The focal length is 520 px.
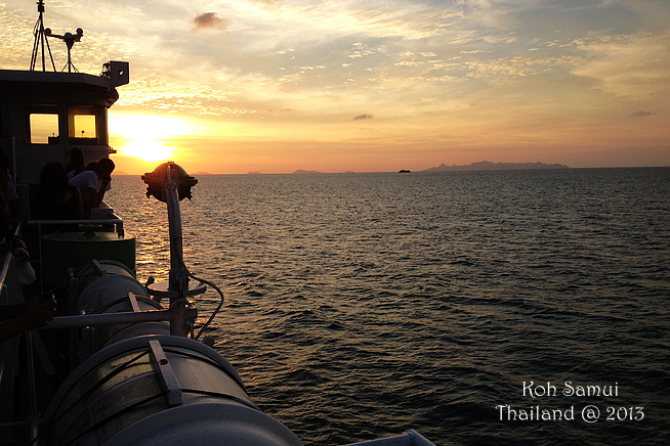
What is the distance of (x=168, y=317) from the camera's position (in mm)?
4832

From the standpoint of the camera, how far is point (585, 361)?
16.2 m

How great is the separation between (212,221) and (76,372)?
2501 inches

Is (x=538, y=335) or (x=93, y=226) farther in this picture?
(x=538, y=335)

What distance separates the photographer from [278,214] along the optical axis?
77.4 m

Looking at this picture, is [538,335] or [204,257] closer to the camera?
[538,335]

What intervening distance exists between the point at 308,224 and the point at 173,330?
55.7 metres

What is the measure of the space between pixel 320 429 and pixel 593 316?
13627 millimetres

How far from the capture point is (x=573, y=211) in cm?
7081

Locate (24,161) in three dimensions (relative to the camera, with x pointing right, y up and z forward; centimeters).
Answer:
(-903, 180, 1520)

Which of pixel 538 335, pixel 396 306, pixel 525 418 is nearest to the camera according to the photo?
pixel 525 418

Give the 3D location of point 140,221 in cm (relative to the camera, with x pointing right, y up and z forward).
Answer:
(-2584, 20, 6969)

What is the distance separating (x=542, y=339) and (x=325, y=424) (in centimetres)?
941

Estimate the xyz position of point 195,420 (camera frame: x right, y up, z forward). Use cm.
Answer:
(-86, -122, 321)

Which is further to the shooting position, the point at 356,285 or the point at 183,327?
the point at 356,285

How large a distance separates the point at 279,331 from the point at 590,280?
17415 millimetres

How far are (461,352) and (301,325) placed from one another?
6.16m

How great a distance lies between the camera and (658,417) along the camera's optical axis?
13047 millimetres

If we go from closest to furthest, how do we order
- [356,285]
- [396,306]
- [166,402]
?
[166,402]
[396,306]
[356,285]

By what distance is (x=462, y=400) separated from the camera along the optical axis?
13.8 m

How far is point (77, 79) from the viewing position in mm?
14625

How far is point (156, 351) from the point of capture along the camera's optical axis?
4.02 m

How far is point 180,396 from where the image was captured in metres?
3.35
